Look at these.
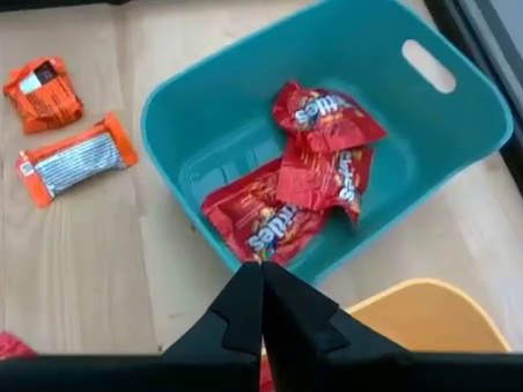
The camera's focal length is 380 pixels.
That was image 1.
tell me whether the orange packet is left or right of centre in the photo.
Left
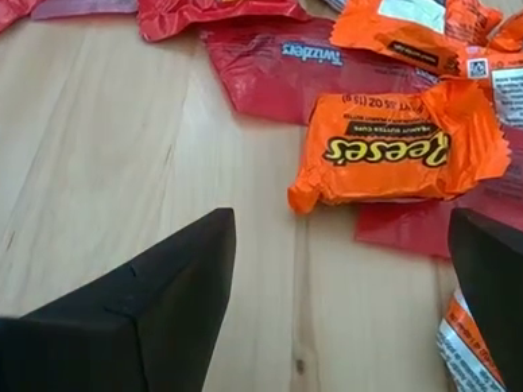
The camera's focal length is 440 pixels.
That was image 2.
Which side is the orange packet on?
Right
